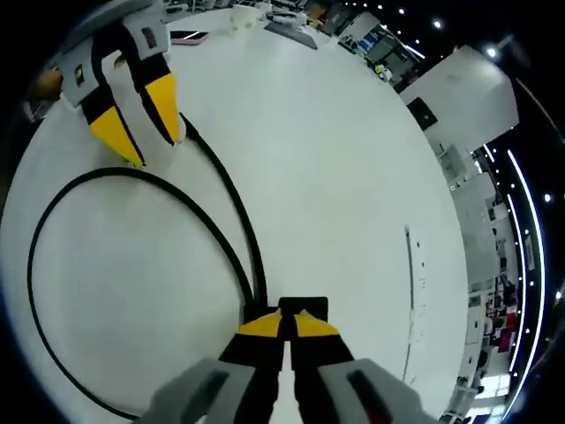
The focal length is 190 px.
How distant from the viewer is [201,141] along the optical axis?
138mm

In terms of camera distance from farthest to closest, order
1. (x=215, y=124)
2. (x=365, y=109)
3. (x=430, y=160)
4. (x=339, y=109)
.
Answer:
(x=430, y=160) > (x=365, y=109) > (x=339, y=109) > (x=215, y=124)

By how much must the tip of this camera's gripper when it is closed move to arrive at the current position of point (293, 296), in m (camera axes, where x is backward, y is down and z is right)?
(-0.008, -0.001, -0.005)

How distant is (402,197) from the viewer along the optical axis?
0.27 metres

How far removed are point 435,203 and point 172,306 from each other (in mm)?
569

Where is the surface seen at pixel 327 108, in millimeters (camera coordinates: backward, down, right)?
(-251, -188, 70)

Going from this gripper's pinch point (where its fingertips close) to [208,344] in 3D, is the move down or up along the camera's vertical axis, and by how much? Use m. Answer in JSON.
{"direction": "down", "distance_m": 0.024}

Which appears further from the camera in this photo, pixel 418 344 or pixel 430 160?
pixel 430 160

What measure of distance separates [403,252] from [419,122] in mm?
2579

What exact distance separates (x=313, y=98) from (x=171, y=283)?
0.996ft

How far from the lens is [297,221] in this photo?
0.16 meters

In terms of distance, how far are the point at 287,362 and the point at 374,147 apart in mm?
332

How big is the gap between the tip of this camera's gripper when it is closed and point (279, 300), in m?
0.01

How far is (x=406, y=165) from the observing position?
1.098ft

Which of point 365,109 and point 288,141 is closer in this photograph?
point 288,141

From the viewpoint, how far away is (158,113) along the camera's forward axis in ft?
0.27

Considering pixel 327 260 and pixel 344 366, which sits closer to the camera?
pixel 344 366

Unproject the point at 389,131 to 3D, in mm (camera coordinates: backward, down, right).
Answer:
(-362, -231, 259)

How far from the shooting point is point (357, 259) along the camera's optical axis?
0.18 m

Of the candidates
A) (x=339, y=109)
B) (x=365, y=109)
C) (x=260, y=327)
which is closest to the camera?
(x=260, y=327)

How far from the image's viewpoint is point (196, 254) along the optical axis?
0.11m

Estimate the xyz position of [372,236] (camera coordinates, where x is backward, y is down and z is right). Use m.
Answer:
(-0.197, 0.013, 0.101)

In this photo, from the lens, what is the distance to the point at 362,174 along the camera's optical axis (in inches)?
8.94

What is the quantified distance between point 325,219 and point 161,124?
158mm

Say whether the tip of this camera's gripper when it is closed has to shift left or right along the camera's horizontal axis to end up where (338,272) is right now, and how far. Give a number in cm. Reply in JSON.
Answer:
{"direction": "right", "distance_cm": 3.8}

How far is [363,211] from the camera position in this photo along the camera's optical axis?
20.3 centimetres
